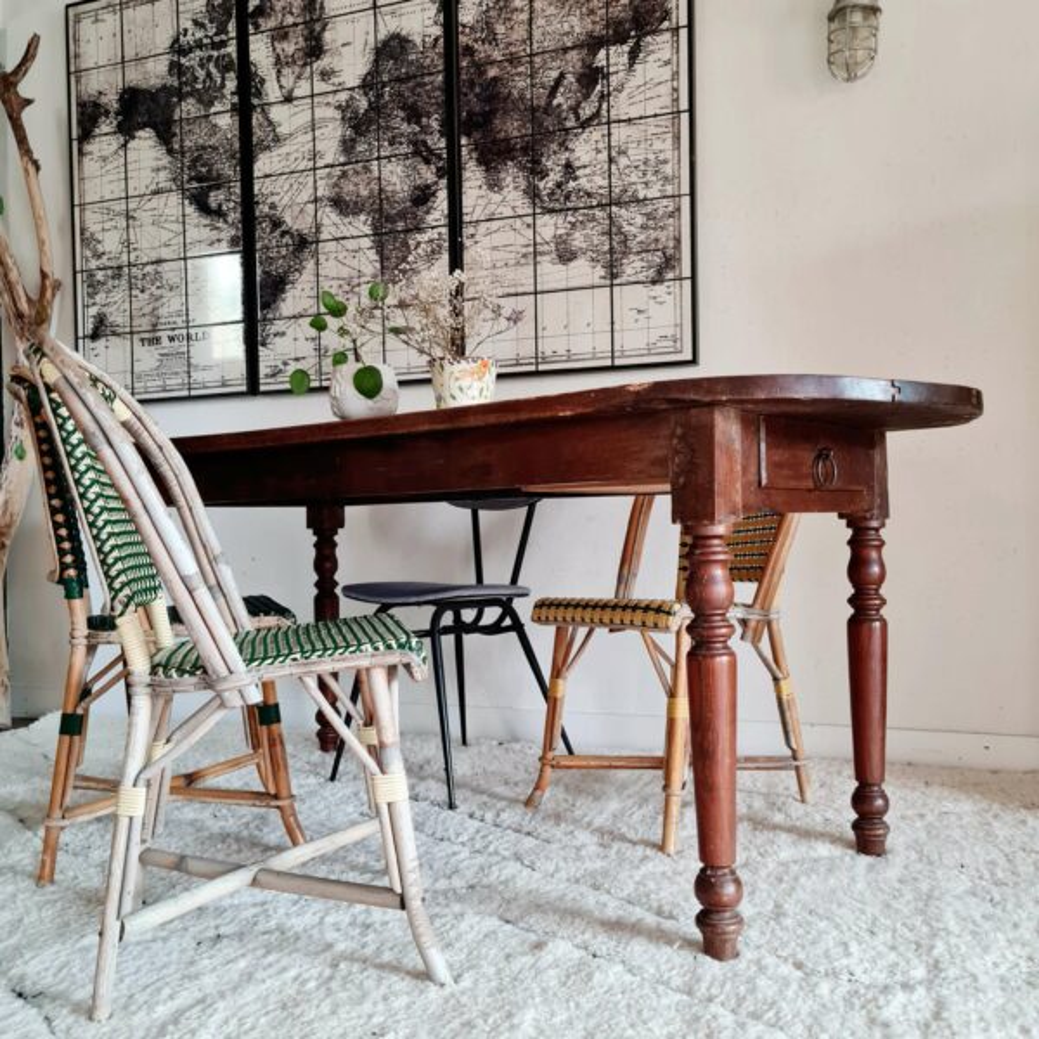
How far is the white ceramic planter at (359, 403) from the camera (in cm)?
224.2
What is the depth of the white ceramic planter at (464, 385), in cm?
210.0
